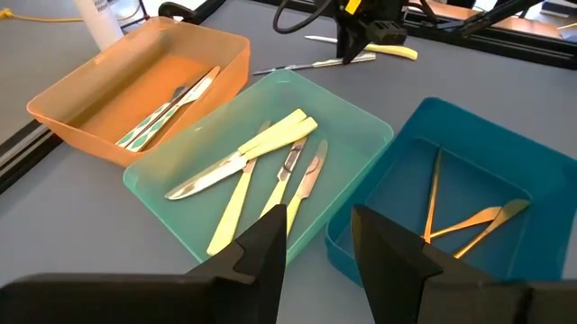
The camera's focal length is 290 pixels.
The lateral offset of the teal tray seen at column 357, row 134 from the gripper fingertips is 3 in right.
The separation between the fingertips and the dark blue tray seen at column 499, row 167 measures 15 in.
The remaining forward travel before the fingers are even with the teal tray seen at column 357, row 134 is 11 in.
